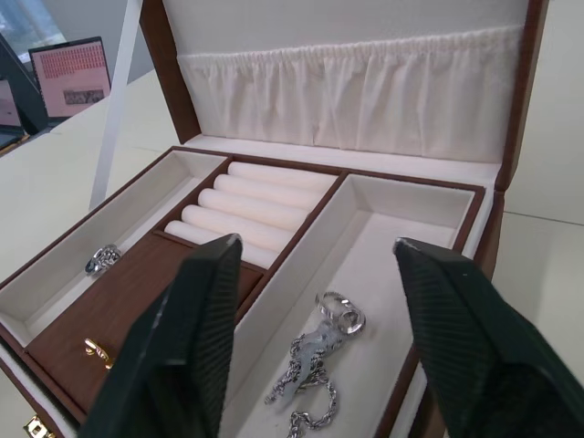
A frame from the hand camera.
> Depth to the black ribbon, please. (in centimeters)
Not in view.
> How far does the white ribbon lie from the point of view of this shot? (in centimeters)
22.3
